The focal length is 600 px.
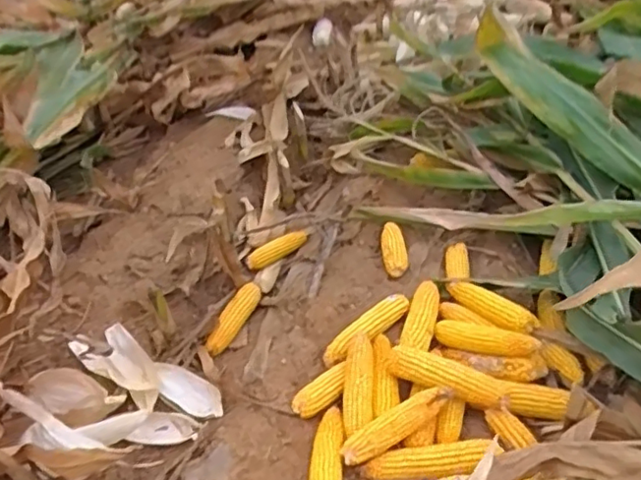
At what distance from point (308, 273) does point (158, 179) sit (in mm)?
518

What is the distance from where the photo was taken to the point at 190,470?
0.963m

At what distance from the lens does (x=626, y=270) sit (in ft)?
1.695

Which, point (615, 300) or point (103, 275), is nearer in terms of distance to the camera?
point (615, 300)

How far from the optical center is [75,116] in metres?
1.284

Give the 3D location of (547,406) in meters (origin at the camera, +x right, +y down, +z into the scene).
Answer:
(0.363, 0.267, 0.962)

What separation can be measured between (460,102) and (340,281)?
556 millimetres

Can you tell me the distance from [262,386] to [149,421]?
20.5cm

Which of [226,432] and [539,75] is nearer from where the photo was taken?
[226,432]

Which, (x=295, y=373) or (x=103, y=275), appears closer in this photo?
(x=295, y=373)

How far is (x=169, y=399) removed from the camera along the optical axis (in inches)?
41.76

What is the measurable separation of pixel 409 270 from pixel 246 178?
0.494 meters

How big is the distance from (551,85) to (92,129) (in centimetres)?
122.3

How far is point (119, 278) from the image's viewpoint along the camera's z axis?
1220mm

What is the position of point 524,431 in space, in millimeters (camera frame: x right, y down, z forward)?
(321, 301, 946)

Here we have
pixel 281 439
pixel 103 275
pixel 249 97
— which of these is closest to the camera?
pixel 281 439

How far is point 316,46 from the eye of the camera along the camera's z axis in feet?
6.825

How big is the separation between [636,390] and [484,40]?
2.521ft

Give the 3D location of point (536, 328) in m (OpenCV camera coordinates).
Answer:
(0.377, 0.154, 1.049)

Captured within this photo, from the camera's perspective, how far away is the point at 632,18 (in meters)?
1.734

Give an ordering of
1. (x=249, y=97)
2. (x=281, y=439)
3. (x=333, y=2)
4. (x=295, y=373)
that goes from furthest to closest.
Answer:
(x=333, y=2)
(x=249, y=97)
(x=295, y=373)
(x=281, y=439)

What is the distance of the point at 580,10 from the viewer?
2059mm

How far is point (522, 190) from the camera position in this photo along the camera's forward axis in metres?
1.205
